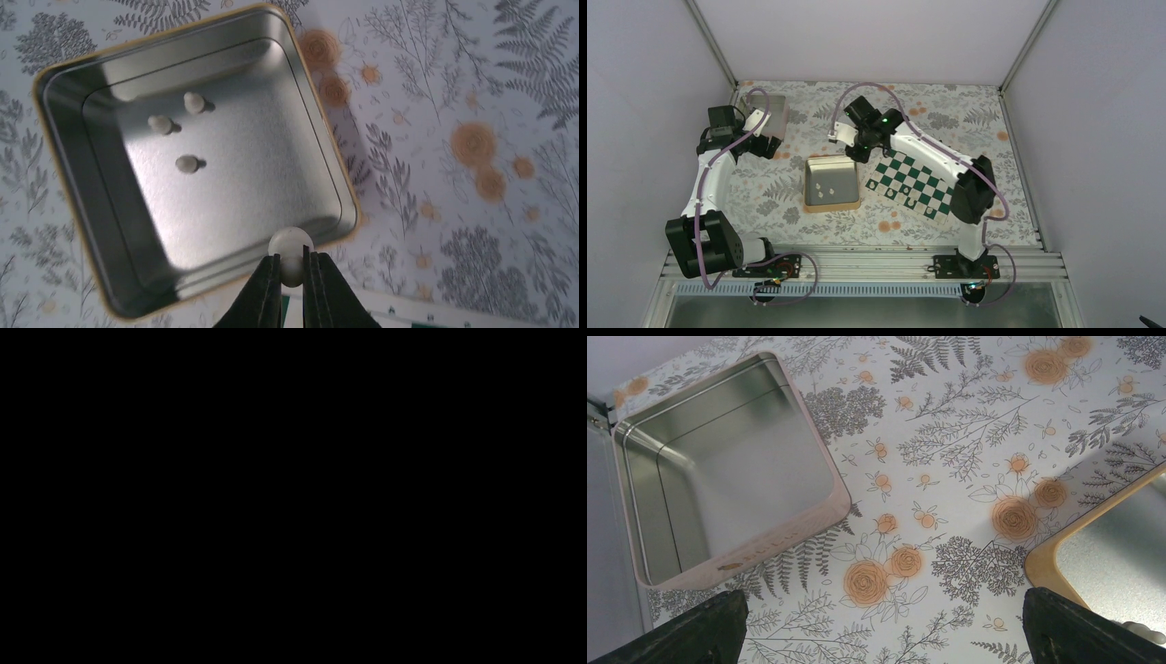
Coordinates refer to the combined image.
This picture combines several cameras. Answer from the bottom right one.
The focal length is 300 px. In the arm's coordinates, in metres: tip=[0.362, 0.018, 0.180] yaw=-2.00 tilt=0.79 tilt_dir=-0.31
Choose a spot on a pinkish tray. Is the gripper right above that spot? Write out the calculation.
Pinkish tray: pixel (744, 479)
Where the gripper would land: (909, 606)
Error right in the image ≈ -0.174 m
Error up in the image ≈ 0.131 m
Image right, in the arm's axes = (cos(yaw), sin(yaw)) = (cos(-2.00), sin(-2.00)) = (-0.416, -0.909)
Image up, in the arm's axes = (-sin(yaw), cos(yaw)) = (0.909, -0.416)
Move = error right × image right + error up × image up = -0.174 × (-0.416, -0.909) + 0.131 × (0.909, -0.416) = (0.191, 0.104) m
Target = tip + move = (0.362, 0.018) + (0.191, 0.104) = (0.553, 0.122) m
Distance to move = √(0.191² + 0.104²) = 0.217 m
Lined up (within 0.02 m)? 0.217 ≥ 0.02, so no
